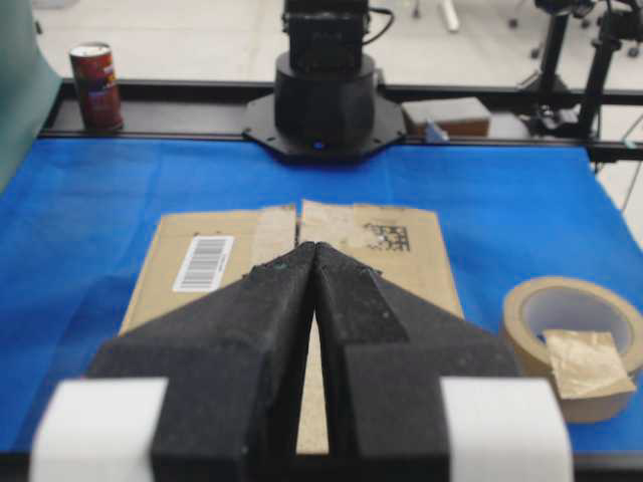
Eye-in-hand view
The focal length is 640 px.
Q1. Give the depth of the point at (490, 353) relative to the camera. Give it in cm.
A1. 7.2 cm.

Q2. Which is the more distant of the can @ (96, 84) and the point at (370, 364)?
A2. The can @ (96, 84).

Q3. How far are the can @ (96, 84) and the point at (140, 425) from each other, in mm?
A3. 828 mm.

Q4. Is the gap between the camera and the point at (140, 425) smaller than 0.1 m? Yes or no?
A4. Yes.

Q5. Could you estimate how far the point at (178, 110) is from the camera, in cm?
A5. 89.8 cm.

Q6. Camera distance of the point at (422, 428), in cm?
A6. 6.3 cm.

